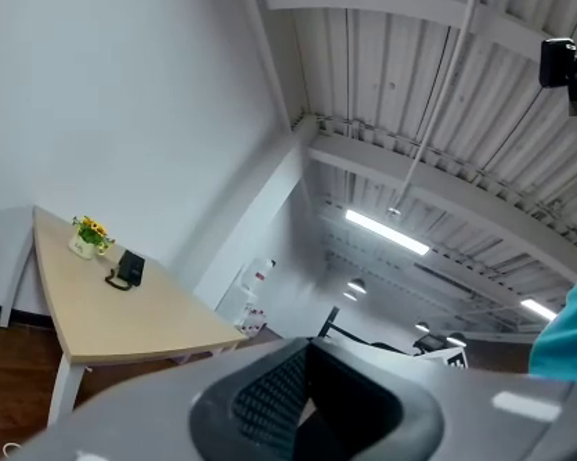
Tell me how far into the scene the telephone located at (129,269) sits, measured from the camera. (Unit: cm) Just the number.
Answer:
79.3
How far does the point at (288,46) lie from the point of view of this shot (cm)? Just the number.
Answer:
138.3
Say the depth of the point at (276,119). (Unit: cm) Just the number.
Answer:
183.5
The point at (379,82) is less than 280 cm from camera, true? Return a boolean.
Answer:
True
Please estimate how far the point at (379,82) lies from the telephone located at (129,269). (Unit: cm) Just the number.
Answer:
204.3
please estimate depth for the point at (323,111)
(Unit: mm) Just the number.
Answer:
1982
